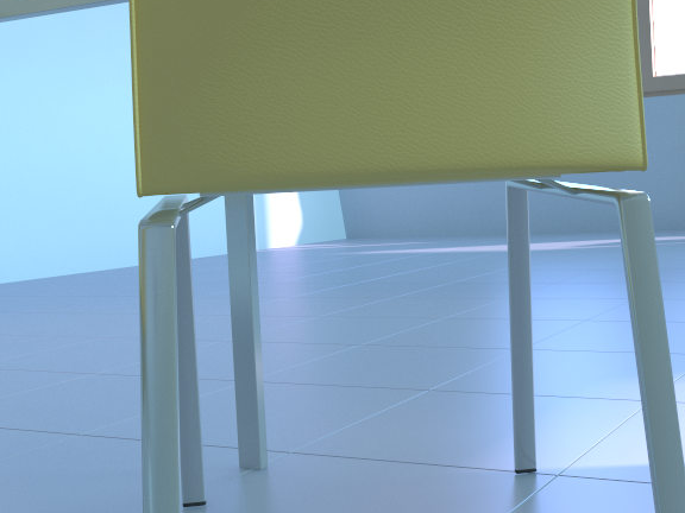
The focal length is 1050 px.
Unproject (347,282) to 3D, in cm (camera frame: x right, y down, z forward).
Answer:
(2, 9, 361)

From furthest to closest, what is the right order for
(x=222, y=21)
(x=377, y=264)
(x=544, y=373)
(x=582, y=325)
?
(x=377, y=264) > (x=582, y=325) > (x=544, y=373) > (x=222, y=21)

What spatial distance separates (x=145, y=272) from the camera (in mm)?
715

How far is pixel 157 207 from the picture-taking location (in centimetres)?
88

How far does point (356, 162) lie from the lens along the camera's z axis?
2.32 ft

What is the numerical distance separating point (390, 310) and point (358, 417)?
1.23 m

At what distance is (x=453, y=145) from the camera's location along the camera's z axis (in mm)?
713

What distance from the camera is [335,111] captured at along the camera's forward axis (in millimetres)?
706

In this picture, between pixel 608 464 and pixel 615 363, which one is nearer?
pixel 608 464

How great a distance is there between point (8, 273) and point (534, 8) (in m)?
4.06

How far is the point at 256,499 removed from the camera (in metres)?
1.15

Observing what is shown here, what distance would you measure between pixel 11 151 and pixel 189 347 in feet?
11.9

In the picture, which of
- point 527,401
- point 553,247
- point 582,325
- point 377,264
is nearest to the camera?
point 527,401

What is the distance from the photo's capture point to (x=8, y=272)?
448cm

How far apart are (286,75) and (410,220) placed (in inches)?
219

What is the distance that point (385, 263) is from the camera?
14.3ft

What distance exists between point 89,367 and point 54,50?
114 inches

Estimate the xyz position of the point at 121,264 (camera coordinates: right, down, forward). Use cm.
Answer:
(-102, 3, 499)

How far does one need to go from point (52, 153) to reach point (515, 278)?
151 inches

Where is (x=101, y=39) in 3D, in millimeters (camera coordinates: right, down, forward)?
(-1112, -1007, 4945)

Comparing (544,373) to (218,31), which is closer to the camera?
(218,31)

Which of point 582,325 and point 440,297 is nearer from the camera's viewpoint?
point 582,325

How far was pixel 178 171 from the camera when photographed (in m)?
0.71
